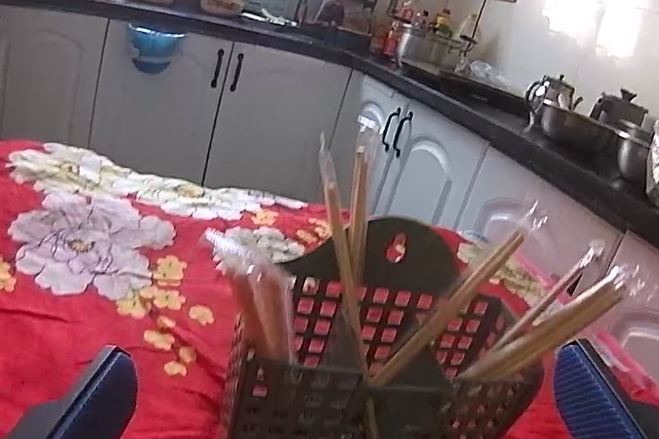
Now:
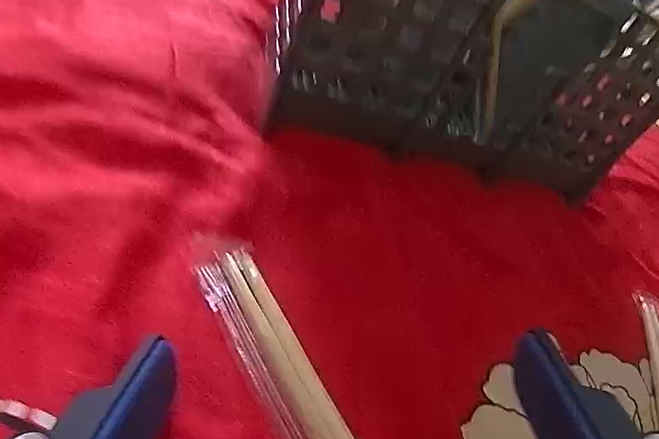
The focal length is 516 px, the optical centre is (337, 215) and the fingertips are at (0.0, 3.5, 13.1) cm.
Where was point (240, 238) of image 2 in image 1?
out of view
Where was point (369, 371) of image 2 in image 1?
out of view
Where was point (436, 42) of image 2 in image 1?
[319, 433]
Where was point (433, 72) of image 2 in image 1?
out of view
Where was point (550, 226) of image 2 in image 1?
out of view
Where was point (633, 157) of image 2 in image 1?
[519, 437]
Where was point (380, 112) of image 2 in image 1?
out of view
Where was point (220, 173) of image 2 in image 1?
out of view
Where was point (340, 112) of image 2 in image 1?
out of view
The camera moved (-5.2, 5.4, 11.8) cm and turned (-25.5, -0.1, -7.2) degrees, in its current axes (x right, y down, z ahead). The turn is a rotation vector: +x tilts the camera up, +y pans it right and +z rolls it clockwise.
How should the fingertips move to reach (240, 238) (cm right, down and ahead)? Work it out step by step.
Match in image 1: out of view, so can't triangulate
Depth ≈ 15.3 cm
Right of the camera = (x − centre x) × depth / focal length = (240 − 337) × 15.3 / 516 = -2.9 cm
Down from the camera = (y − centre y) × depth / focal length = (238 − 215) × 15.3 / 516 = 0.7 cm
From the fingertips = (right, down, depth) − fingertips = (-2.9, 0.7, 15.3) − (0.0, 3.5, 13.1) = (-2.9, -2.8, 2.2) cm
If I closed now, would that point be between the fingertips? no
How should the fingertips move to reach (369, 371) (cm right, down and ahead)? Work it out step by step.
Match in image 1: out of view, so can't triangulate
Depth ≈ 14.1 cm
Right of the camera = (x − centre x) × depth / focal length = (369 − 337) × 14.1 / 516 = 0.9 cm
Down from the camera = (y − centre y) × depth / focal length = (371 − 215) × 14.1 / 516 = 4.3 cm
From the fingertips = (right, down, depth) − fingertips = (0.9, 4.3, 14.1) − (0.0, 3.5, 13.1) = (0.9, 0.8, 1.0) cm
If I closed now, would that point be between the fingertips? maybe
